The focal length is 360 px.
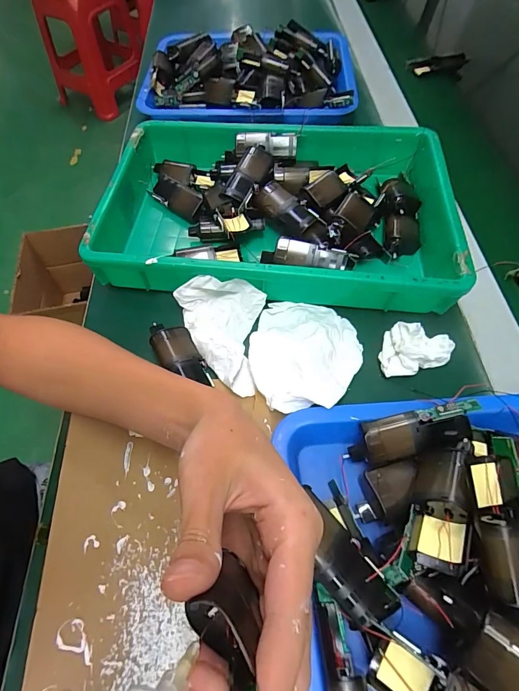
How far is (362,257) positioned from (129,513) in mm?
339

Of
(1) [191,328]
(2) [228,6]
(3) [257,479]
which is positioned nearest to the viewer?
(3) [257,479]

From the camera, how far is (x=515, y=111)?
3.799 ft

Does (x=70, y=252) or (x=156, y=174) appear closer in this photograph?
(x=156, y=174)

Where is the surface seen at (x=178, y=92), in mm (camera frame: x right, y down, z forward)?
(-133, -410, 563)

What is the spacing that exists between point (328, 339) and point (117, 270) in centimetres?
21.9

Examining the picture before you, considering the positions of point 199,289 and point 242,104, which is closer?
point 199,289

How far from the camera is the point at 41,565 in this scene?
0.271 m

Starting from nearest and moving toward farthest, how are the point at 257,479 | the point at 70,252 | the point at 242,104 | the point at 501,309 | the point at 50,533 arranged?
the point at 257,479 → the point at 50,533 → the point at 501,309 → the point at 242,104 → the point at 70,252

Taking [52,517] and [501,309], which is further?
[501,309]

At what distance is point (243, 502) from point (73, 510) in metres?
0.188

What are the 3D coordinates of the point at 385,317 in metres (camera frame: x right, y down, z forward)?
(0.131, -0.030, 0.400)

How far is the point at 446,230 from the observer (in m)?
0.377

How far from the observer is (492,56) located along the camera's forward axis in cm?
109.2

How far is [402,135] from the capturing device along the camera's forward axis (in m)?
0.451

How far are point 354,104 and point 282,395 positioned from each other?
45.5cm

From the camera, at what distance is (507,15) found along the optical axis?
108.4cm

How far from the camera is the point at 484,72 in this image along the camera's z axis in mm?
1112

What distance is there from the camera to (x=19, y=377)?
29.8cm

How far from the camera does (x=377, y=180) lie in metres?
0.493

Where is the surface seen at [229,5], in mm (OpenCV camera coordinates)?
(-82, -907, 929)

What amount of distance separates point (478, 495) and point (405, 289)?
0.172 meters

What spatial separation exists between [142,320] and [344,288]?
22.8 cm
